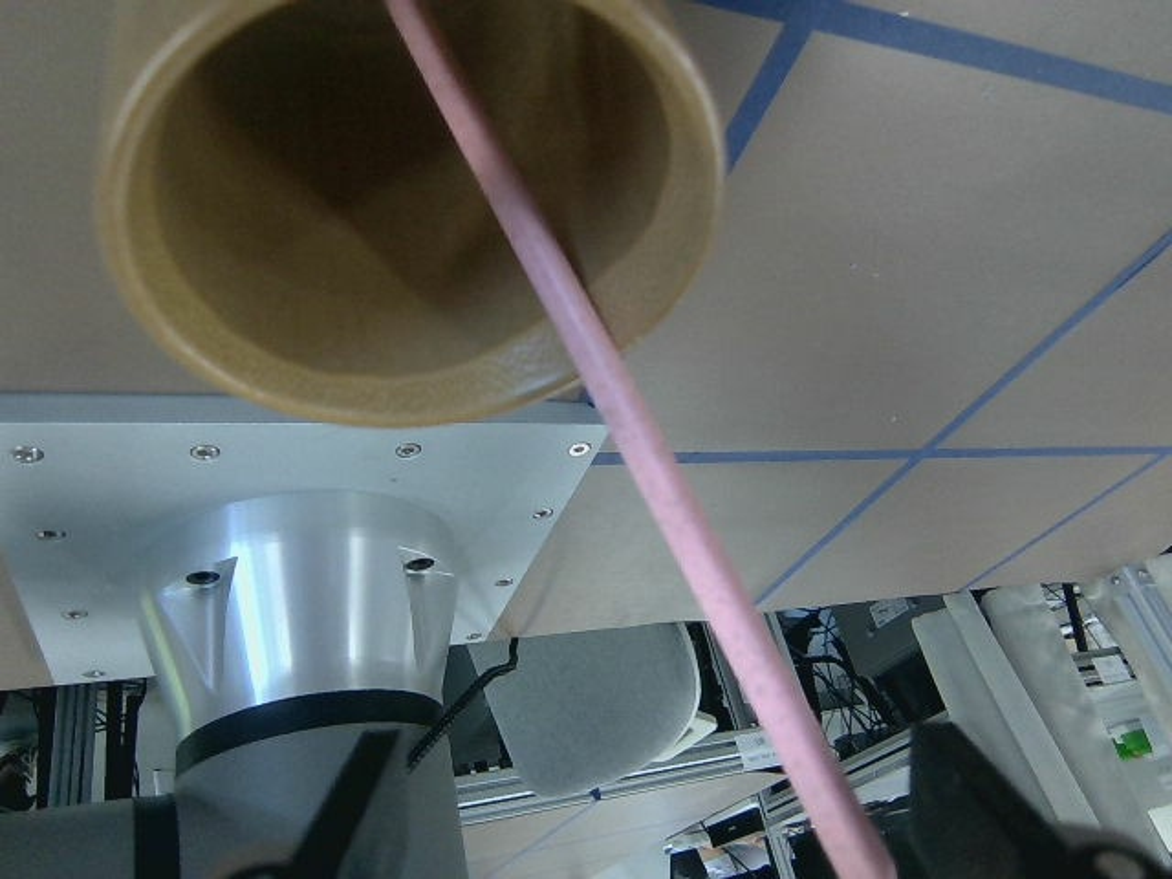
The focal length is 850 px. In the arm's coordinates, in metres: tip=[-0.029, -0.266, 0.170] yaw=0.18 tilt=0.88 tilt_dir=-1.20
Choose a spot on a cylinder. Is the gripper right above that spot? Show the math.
Cylinder: pixel (303, 238)
Spot straight below the gripper: (497, 171)
Gap right in the image ≈ -0.045 m
Gap up in the image ≈ 0.062 m (as if seen from straight overhead; perspective puts the point's pixel below the landing spot)
Image right, in the arm's axes = (cos(yaw), sin(yaw)) = (cos(0.18), sin(0.18)) = (0.984, 0.179)
Image up, in the arm's axes = (-sin(yaw), cos(yaw)) = (-0.179, 0.984)
Move = gap right × image right + gap up × image up = -0.045 × (0.984, 0.179) + 0.062 × (-0.179, 0.984) = (-0.055, 0.053) m
Goal = tip + move = (-0.029, -0.266) + (-0.055, 0.053) = (-0.084, -0.213) m
Length of the move = √((-0.055)² + 0.053²) = 0.076 m
Lined up (within 0.02 m)? 0.076 ≥ 0.02, so no
